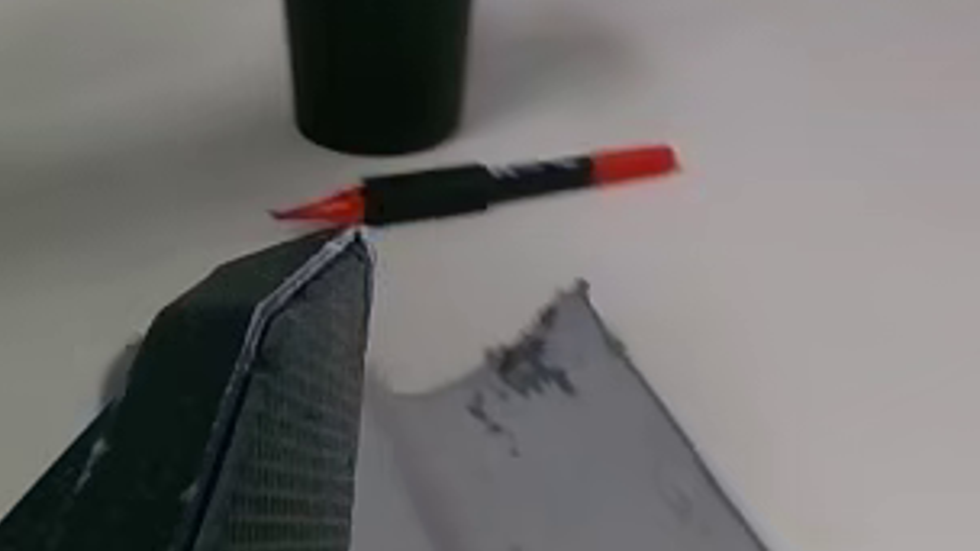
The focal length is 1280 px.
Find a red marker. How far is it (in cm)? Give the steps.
Pixel: (488, 188)
Edges: (275, 216), (677, 161)
Apparent size = √((677 − 275)² + (216 − 161)²) = 406 px
Real size ≈ 13.8 cm
Distance from the camera = focal length × real size ÷ apparent size = 1280 × 13.8 ÷ 406 = 43.5 cm
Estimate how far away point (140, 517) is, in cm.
6.3
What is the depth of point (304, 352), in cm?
8.0
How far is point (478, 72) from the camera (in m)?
0.499
